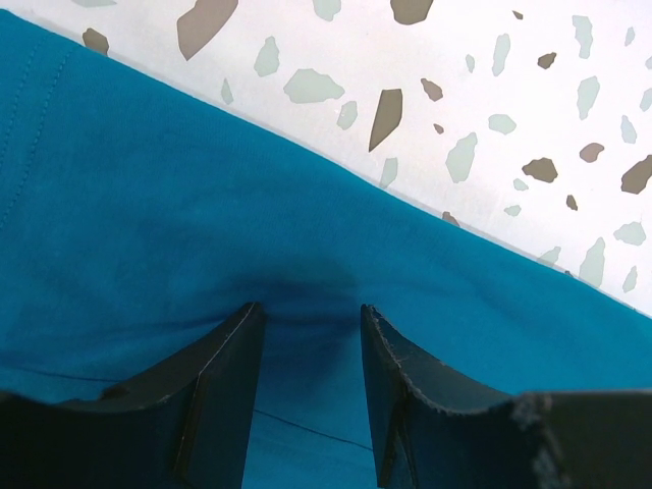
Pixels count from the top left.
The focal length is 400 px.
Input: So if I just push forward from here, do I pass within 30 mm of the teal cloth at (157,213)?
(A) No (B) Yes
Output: (A)
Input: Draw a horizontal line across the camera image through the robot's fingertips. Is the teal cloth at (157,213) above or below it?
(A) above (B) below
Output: (A)
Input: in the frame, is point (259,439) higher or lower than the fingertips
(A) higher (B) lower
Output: (B)
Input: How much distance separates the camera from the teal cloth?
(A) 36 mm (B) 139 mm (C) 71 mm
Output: (B)
